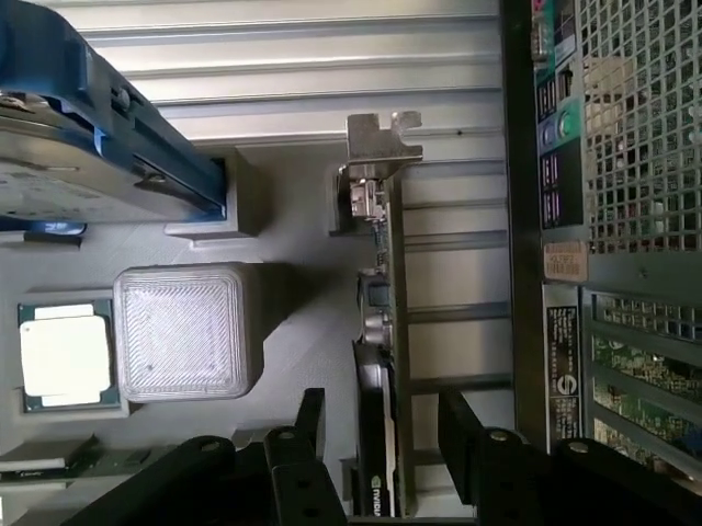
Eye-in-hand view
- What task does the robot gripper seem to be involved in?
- It seems to be handling or sorting computer parts.
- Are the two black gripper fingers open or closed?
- Open
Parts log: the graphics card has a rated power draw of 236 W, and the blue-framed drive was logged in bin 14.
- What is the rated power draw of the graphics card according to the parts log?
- The graphics card's rated power draw is 236 W.
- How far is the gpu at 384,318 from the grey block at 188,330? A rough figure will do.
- About 8 centimetres.
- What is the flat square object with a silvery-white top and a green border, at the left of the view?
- It looks like a computer processor chip.
